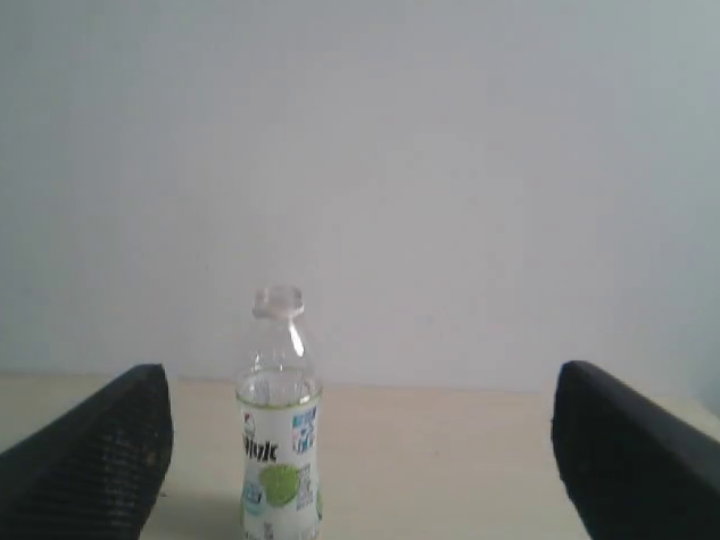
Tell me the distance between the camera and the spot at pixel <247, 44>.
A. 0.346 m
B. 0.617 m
B
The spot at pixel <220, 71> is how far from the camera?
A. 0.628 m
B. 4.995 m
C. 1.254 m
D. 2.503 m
A
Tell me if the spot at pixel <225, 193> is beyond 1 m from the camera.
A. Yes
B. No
B
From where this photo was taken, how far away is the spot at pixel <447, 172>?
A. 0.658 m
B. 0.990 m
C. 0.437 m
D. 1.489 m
A
